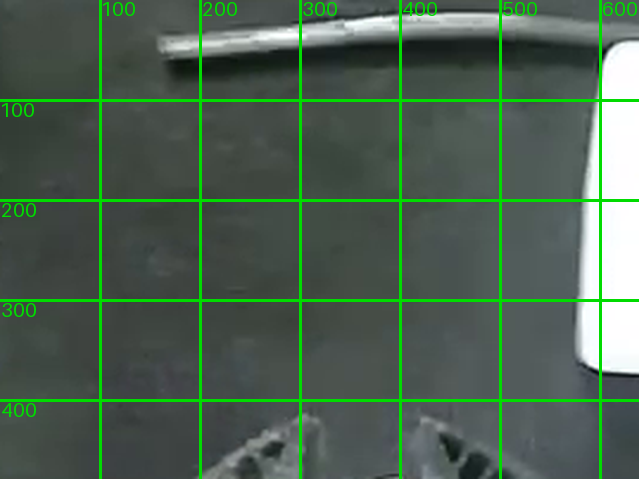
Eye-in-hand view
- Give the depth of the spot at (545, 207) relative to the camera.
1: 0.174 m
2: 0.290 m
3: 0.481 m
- 1: 0.174 m
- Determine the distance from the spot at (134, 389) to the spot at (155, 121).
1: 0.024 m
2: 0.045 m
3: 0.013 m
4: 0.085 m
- 2: 0.045 m
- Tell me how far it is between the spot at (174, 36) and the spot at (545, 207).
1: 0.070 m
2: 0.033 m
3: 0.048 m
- 1: 0.070 m
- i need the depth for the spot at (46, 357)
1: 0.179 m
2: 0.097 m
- 1: 0.179 m
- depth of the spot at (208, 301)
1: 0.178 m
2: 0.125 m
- 1: 0.178 m
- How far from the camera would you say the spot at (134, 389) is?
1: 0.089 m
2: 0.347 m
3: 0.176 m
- 3: 0.176 m
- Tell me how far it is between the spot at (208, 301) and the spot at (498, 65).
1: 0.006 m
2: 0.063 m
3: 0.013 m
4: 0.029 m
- 2: 0.063 m
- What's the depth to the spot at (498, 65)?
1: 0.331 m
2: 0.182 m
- 2: 0.182 m
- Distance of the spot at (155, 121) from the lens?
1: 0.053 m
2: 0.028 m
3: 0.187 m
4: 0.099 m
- 3: 0.187 m
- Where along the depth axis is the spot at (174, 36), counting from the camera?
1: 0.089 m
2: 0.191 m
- 2: 0.191 m
